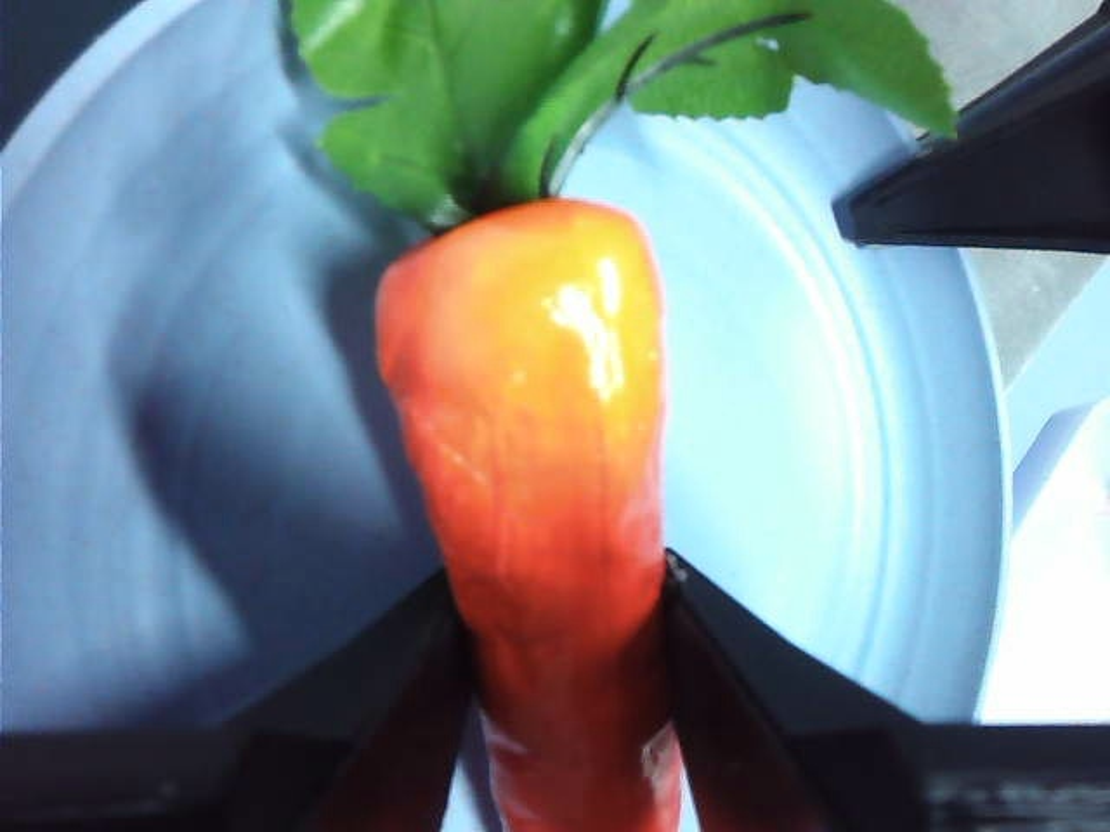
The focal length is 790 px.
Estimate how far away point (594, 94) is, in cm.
10.0
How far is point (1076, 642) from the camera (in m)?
0.32
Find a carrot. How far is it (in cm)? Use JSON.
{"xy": [529, 434], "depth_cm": 9.3}
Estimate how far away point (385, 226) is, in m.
0.13
